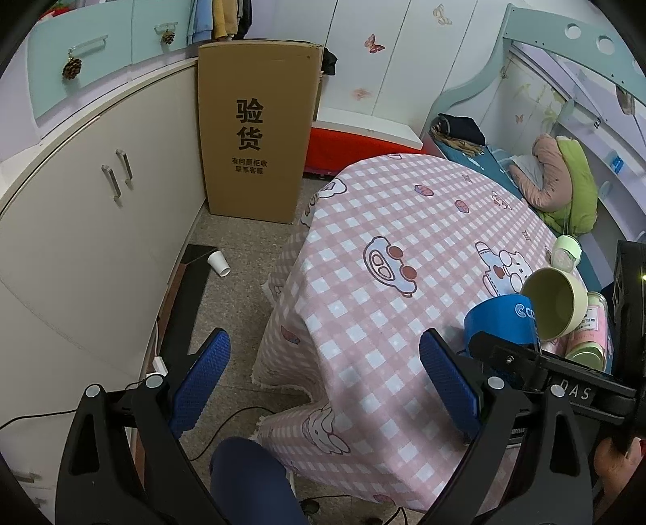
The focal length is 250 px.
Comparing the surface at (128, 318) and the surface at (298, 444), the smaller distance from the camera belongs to the surface at (298, 444).
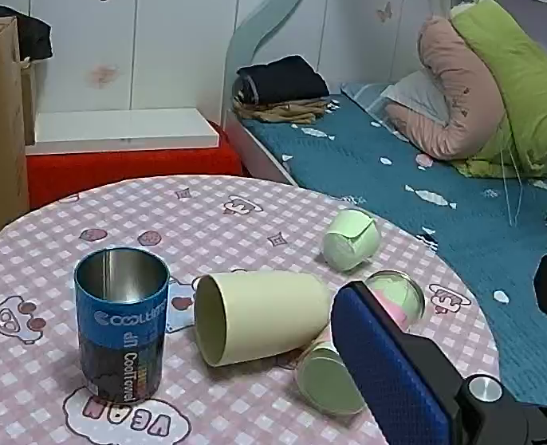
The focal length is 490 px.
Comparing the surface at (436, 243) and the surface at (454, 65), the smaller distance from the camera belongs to the surface at (436, 243).
